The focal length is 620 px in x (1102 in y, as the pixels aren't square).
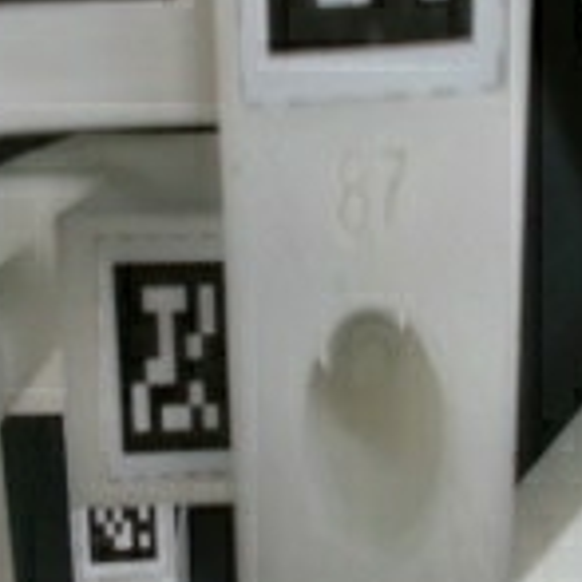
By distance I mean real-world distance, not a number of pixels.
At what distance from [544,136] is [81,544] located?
0.166 meters

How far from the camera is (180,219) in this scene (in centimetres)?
11.3

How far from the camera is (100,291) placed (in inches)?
4.51

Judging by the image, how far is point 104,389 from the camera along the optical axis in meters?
0.117

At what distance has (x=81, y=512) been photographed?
0.194 m

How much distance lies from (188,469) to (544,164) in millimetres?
143

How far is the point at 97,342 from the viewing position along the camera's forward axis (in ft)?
0.380

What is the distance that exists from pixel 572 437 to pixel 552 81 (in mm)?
69

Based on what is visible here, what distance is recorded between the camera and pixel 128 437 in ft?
0.386

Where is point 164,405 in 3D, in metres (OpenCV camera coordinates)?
(-0.023, 0.012, 0.117)

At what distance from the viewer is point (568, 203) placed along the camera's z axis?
20.7 cm

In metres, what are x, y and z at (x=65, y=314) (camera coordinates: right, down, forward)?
(-0.041, 0.002, 0.116)

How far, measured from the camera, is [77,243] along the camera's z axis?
4.48 inches

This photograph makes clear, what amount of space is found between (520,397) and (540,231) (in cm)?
3.3

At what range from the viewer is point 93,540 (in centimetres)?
19.5

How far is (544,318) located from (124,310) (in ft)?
0.500

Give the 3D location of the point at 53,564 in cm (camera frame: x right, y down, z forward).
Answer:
(-8.4, 5.5, 22.8)
